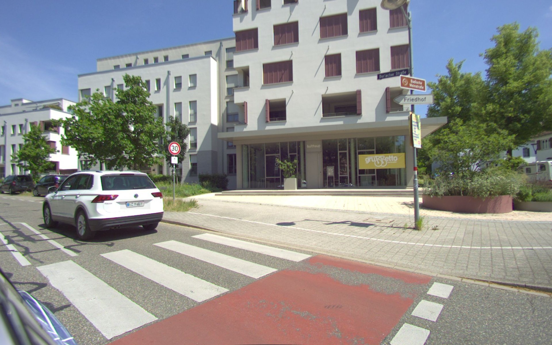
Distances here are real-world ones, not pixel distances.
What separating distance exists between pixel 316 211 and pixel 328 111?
14117 millimetres

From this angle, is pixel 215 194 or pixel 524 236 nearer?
pixel 524 236

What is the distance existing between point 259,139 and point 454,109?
22278mm

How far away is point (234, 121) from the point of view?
31422mm

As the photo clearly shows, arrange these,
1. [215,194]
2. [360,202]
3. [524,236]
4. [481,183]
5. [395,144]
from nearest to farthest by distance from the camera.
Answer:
[524,236]
[481,183]
[360,202]
[215,194]
[395,144]

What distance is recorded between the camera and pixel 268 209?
12.5m

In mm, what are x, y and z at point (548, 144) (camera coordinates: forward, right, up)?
(39808, 38428, 3695)

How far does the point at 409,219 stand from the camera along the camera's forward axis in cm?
898

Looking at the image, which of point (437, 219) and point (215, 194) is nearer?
point (437, 219)

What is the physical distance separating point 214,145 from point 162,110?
752 cm

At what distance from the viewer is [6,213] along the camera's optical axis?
476 inches

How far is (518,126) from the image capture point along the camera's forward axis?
20.5 meters

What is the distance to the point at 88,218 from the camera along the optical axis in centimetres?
638

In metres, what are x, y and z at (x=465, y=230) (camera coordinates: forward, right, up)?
(7.20, 4.86, -1.43)

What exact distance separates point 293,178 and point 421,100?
12.9 meters

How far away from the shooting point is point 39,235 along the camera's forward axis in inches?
288

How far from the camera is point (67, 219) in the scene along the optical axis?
7.14 metres

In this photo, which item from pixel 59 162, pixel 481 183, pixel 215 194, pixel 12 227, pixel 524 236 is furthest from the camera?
pixel 59 162

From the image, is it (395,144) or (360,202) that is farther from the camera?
(395,144)

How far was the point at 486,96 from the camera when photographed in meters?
22.5

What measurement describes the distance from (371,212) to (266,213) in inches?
156

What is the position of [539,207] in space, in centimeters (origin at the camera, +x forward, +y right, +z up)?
(1045, 974, -126)

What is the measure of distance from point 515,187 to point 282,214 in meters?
8.43
